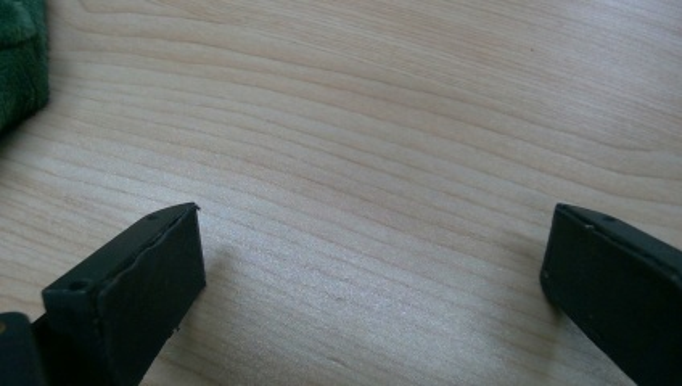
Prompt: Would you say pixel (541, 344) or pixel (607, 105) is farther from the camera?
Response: Pixel (607, 105)

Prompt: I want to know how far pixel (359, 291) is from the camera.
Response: Approximately 93 mm

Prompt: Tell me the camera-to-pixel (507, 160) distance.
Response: Approximately 112 mm

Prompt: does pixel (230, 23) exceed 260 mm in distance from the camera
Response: No

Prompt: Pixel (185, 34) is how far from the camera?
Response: Approximately 140 mm

